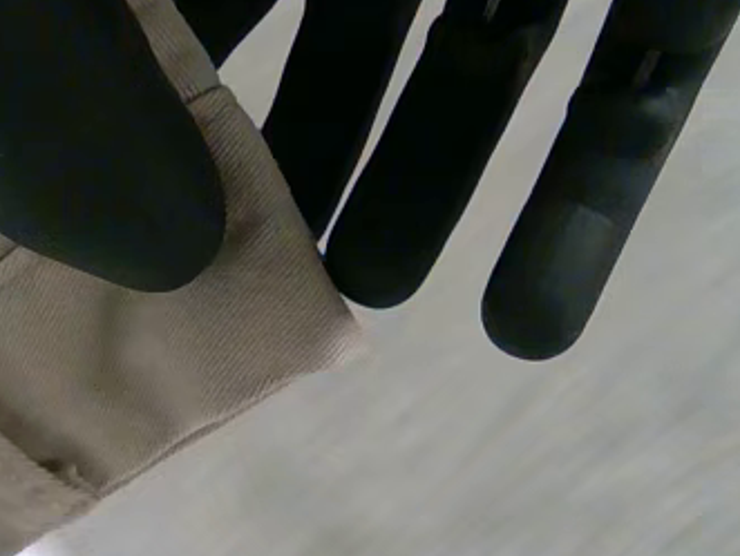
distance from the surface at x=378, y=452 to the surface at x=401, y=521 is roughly 2.0 inches
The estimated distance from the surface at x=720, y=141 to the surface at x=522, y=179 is 5.0 inches.
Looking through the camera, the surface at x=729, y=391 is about 23.7 inches away.
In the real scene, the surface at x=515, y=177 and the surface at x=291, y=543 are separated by 11.3 inches, point to point.
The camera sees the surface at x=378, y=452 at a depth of 23.3 inches.
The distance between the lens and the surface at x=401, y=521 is 23.3 inches.
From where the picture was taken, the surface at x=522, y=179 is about 23.4 inches away.
